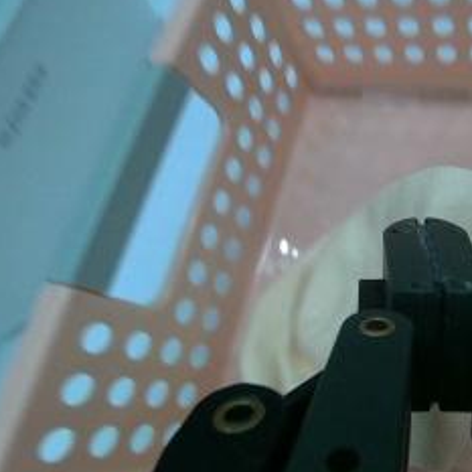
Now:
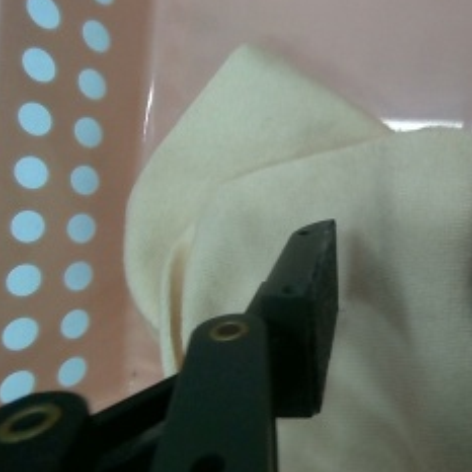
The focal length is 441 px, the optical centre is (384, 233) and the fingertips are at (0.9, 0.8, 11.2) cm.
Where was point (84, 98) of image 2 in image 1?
[237, 227]
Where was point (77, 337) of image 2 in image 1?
[185, 406]
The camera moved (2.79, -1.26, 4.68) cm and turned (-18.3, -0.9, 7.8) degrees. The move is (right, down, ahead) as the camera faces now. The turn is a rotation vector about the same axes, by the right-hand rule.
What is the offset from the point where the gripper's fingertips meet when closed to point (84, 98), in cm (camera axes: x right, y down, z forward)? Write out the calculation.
Match in image 1: (237, 227)
Lens distortion: small
With the camera's turn undone = (237, 227) rotated by (18.3, 0.9, -7.8) degrees = (228, 103)
Parallax in x = 228 - 84 = 144 px
Pixels from centre = 228 - 384 = -156 px
Depth = (focal length * move right - pixels from centre * move ahead) / parallax = (441 * 2.79 - (-156) * 4.68) / 144 = (1230.39 - (-730.08)) / 144 = 1960.47 / 144 = 13.6 cm
Right of the camera: about -9.4 cm
Down from the camera: about -4.2 cm
From the fingertips = (right, down, depth) - fingertips = (-9.4, -4.2, 13.6) - (0.9, 0.8, 11.2) = (-10.3, -5.0, 2.4) cm
Between the fingers? no
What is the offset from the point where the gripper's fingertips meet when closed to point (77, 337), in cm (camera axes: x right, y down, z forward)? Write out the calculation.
Match in image 1: (185, 406)
Lens distortion: small
With the camera's turn undone = (185, 406) rotated by (18.3, 0.9, -7.8) degrees = (222, 279)
Parallax in x = 222 - 77 = 145 px
Pixels from centre = 222 - 384 = -162 px
Depth = (focal length * move right - pixels from centre * move ahead) / parallax = (441 * 2.79 - (-162) * 4.68) / 145 = (1230.39 - (-758.16)) / 145 = 1988.55 / 145 = 13.7 cm
Right of the camera = (x - centre x) * depth / focal length = (77 - 384) * 13.7 / 441 = -9.5 cm
Down from the camera = (y - centre y) * depth / focal length = (337 - 233) * 13.7 / 441 = 3.2 cm
From the fingertips = (right, down, depth) - fingertips = (-9.5, 3.2, 13.7) - (0.9, 0.8, 11.2) = (-10.4, 2.4, 2.5) cm
Between the fingers? no
